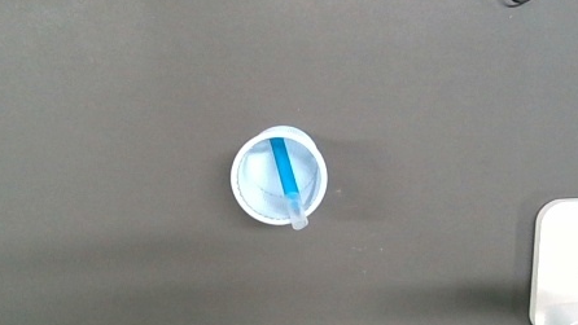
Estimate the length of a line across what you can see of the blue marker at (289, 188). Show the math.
True size: about 9.6 cm
Endpoints: (274, 137), (301, 228)
Apparent size = sqrt((301 - 274)^2 + (228 - 137)^2) = 95 px
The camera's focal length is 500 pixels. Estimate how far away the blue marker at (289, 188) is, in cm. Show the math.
Distance from the camera = focal length * true size / apparent size = 500 * 9.6 / 95 = 50.5 cm
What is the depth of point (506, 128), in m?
0.56
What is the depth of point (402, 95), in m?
0.55
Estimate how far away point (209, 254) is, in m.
0.60
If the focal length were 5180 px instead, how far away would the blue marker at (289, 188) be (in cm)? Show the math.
Distance from the camera = focal length * true size / apparent size = 5180 * 9.6 / 95 = 523.5 cm
